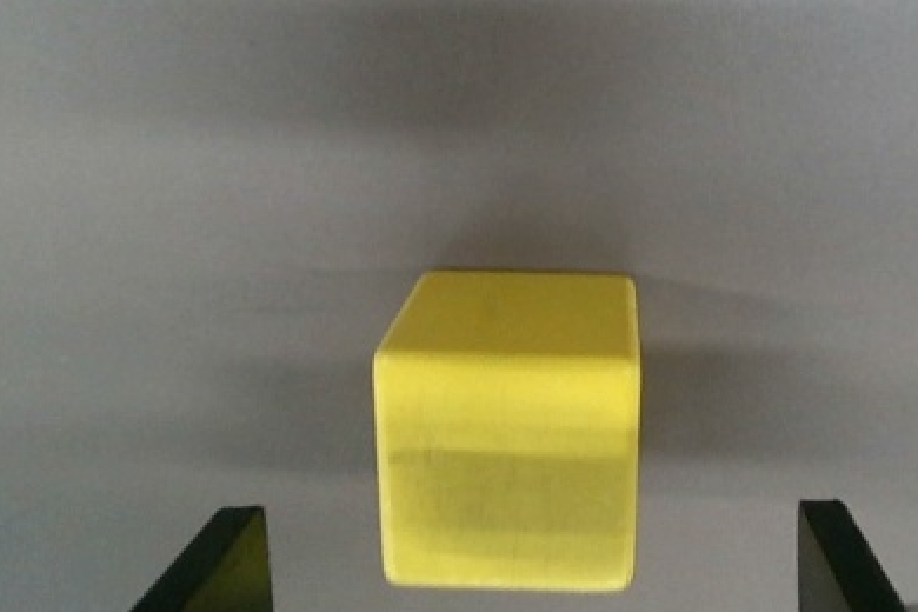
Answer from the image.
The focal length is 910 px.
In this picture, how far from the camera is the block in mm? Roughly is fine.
173 mm
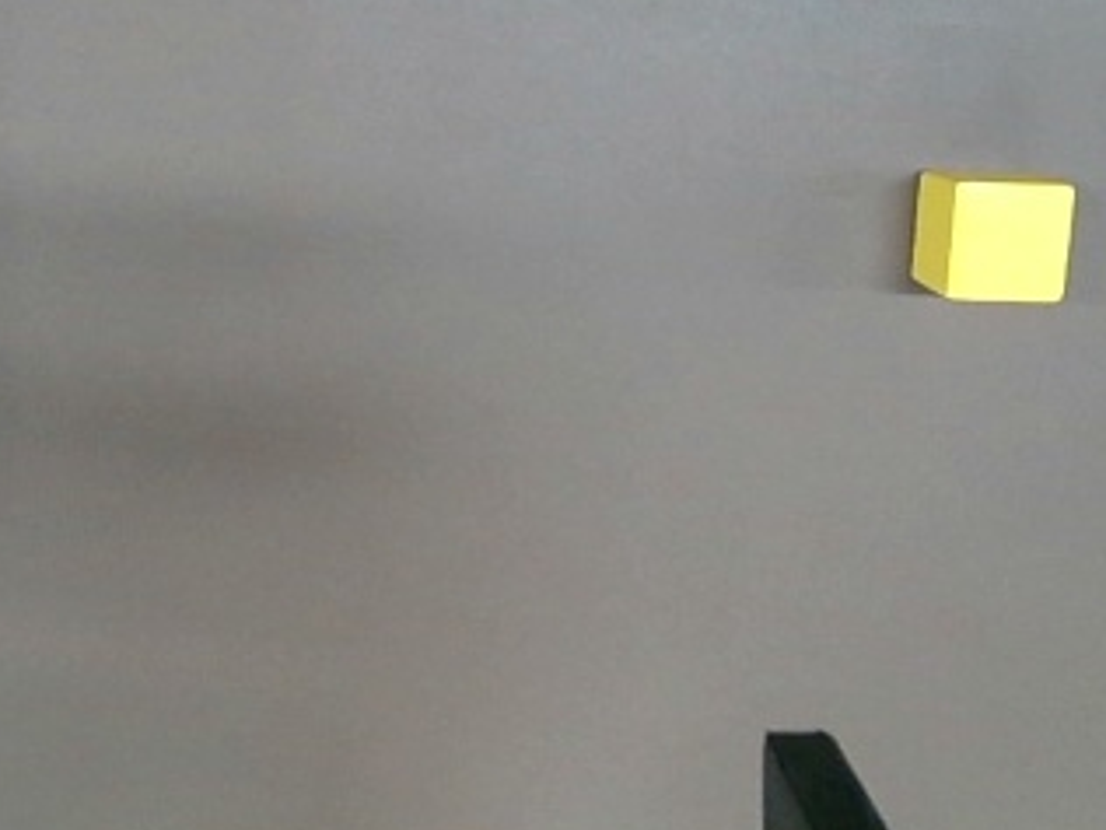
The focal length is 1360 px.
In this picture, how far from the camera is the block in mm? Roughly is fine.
562 mm
